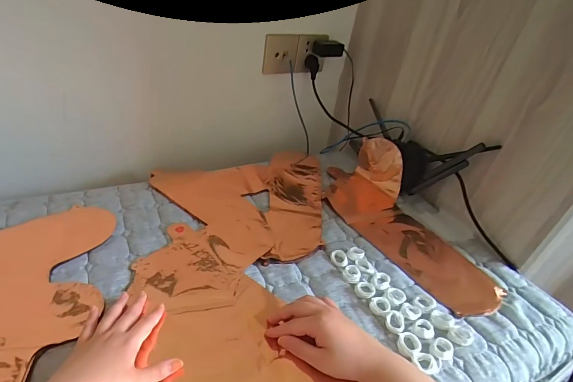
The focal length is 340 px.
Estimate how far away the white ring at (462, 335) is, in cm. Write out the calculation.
Edge pixels: (447, 336), (474, 336)
True span: about 3.8 cm
Span in the image = 474 - 447 = 27 px
Distance from the camera = focal length * true span / span in the image = 340 * 3.8 / 27 = 47.9 cm
